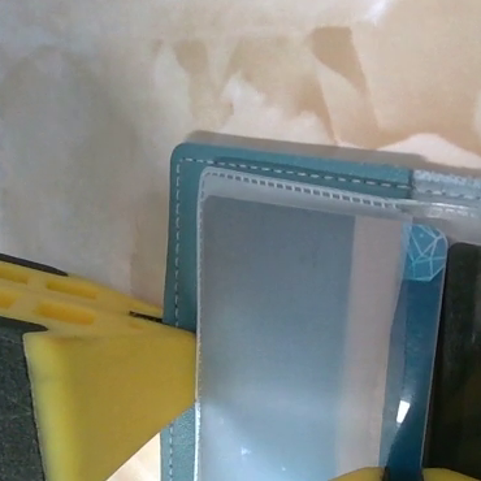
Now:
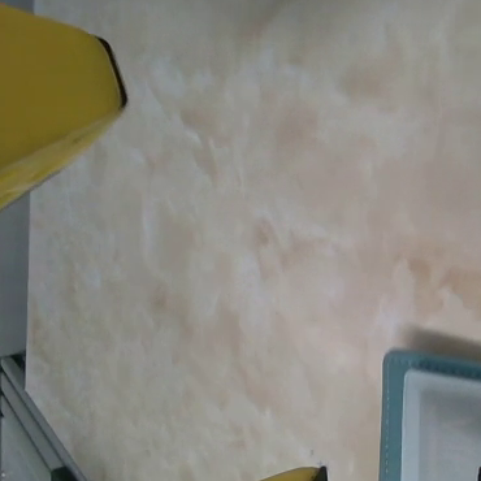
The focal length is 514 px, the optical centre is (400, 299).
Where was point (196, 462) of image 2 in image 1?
out of view
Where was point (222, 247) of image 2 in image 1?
out of view
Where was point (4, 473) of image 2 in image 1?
out of view
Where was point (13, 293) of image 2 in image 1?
out of view
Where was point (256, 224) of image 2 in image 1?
out of view
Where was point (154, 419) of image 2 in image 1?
out of view
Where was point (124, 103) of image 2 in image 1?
moved
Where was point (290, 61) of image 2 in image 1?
out of view
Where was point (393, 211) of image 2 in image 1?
out of view
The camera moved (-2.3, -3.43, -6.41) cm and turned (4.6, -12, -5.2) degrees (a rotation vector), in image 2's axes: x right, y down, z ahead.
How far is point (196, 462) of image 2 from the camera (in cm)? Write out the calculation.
Match in image 1: out of view, so can't triangulate
Estimated depth ≈ 30.0 cm
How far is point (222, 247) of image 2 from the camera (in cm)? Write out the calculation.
Match in image 1: out of view, so can't triangulate
Estimated depth ≈ 26.5 cm
